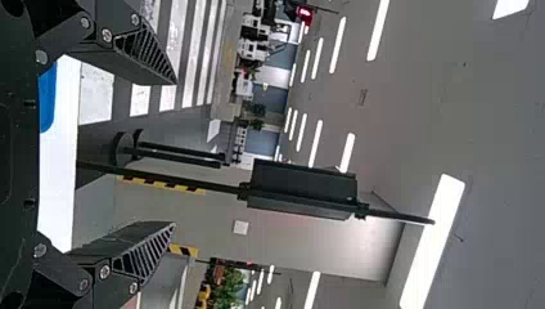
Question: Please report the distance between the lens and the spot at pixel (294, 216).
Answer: The camera is 260 cm from the spot at pixel (294, 216).

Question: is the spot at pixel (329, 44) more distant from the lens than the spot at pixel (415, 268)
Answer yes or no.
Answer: yes

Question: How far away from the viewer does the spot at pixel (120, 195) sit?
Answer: I'd estimate 247 cm.

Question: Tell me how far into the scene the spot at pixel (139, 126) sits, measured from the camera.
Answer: 277 cm.

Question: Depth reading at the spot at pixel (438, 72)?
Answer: The spot at pixel (438, 72) sits about 256 cm away.

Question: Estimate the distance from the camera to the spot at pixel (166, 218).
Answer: Around 253 cm.

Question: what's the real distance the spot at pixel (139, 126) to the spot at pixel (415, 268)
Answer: 286 cm or so.

